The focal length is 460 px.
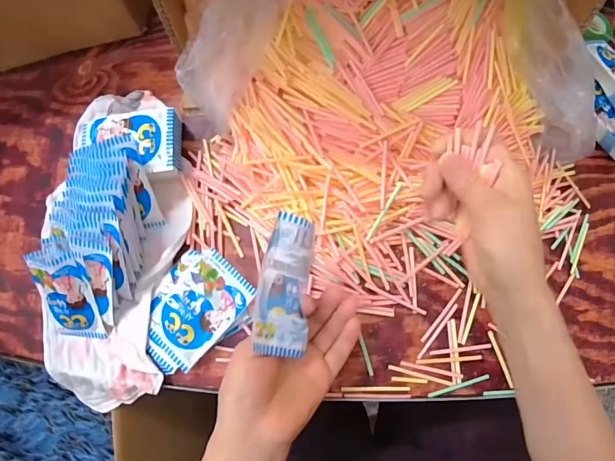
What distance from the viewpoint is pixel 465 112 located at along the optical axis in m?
0.419

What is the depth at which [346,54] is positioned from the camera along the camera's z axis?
0.414 meters

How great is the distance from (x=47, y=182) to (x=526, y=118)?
21.63 inches

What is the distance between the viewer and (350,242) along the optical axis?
0.422 metres

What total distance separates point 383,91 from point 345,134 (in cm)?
5.7

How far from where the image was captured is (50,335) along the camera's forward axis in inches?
16.93

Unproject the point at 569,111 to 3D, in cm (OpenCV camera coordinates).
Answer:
(22.3, -10.3, 33.3)

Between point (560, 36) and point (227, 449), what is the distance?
1.372 ft

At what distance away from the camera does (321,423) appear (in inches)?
20.53

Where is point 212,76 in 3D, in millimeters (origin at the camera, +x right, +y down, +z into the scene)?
(-88, -140, 394)

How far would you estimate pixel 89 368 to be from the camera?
414 mm

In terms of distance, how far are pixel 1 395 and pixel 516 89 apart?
0.802 meters

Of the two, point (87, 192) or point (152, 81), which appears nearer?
point (87, 192)

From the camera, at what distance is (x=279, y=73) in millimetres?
416

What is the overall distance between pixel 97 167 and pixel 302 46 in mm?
224

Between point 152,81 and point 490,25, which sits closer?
point 490,25

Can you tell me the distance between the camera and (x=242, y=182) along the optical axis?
444mm

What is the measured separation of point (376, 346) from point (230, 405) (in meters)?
0.158

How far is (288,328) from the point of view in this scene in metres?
0.338

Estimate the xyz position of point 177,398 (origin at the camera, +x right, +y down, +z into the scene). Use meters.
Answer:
(-0.144, 0.183, 0.462)
